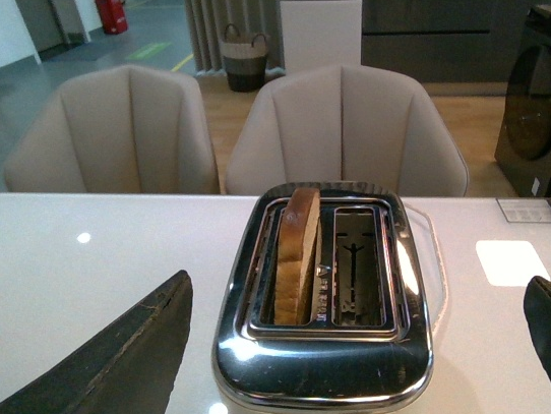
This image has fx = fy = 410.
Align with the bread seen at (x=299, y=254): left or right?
left

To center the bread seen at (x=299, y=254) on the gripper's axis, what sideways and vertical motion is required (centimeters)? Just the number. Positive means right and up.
(-2.7, -11.7)

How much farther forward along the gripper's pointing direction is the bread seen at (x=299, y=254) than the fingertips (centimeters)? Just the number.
16.2

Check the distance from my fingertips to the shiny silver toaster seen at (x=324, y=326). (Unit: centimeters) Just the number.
19.7

